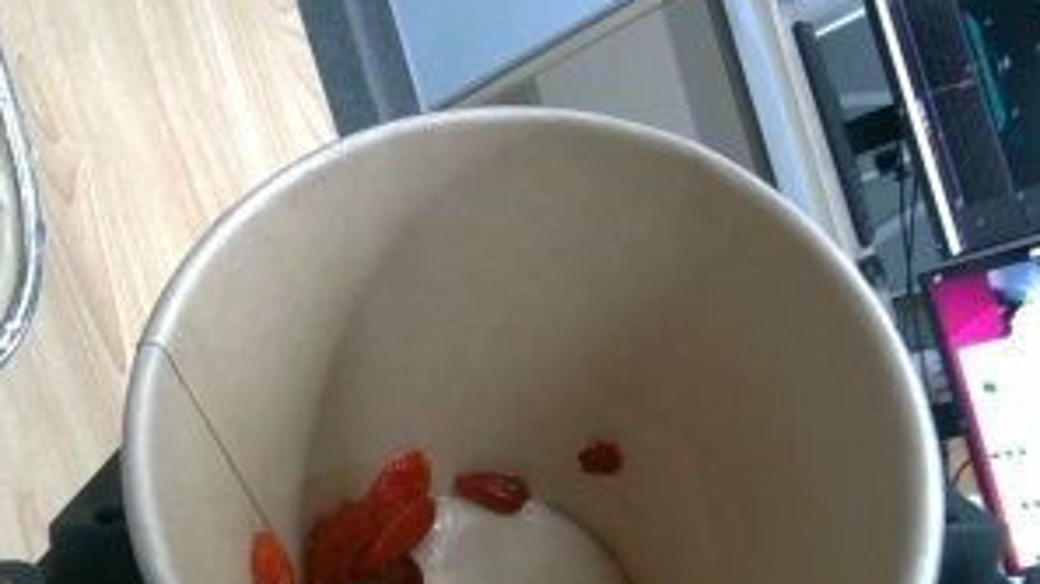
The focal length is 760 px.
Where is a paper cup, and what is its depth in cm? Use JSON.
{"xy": [523, 438], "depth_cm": 13.7}
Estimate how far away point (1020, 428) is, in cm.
141.0
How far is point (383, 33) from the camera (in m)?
1.597
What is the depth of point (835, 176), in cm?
139.9
